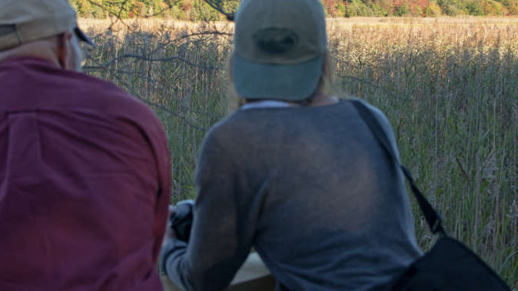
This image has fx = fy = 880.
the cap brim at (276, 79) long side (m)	0.16
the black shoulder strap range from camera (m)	1.61
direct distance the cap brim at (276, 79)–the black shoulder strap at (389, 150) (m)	0.24
